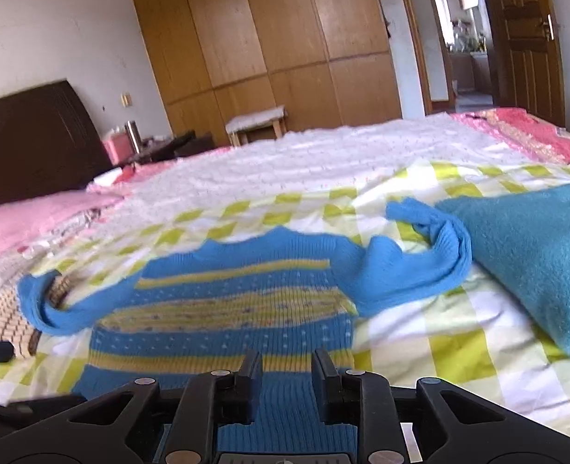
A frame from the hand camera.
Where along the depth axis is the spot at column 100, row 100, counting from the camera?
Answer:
approximately 5.7 feet
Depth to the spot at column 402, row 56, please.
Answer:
approximately 7.7 feet
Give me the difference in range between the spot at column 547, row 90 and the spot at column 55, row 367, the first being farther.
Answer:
approximately 4.7 feet
